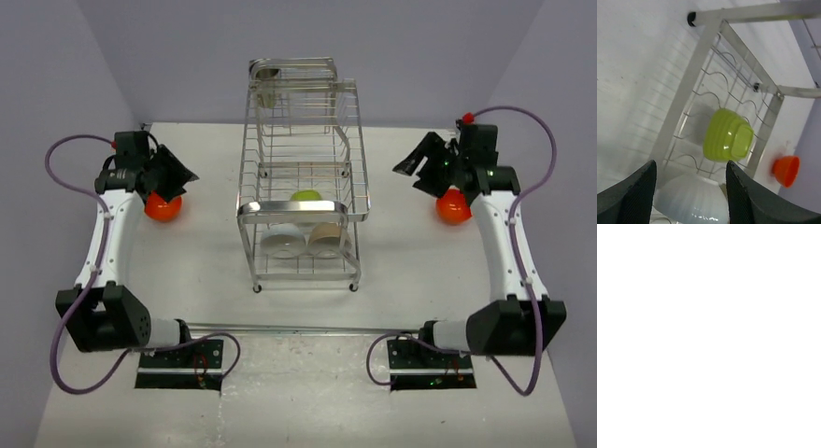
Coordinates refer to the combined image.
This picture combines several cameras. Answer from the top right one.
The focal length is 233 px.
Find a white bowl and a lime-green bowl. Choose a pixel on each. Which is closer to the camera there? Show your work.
White bowl: at (693, 201), depth: about 31.0 cm
Lime-green bowl: at (729, 135), depth: about 39.3 cm
Compare the depths: 31.0 < 39.3
Closer to the camera: white bowl
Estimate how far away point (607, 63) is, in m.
0.304
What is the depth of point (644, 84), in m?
0.353
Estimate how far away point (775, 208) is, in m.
0.074
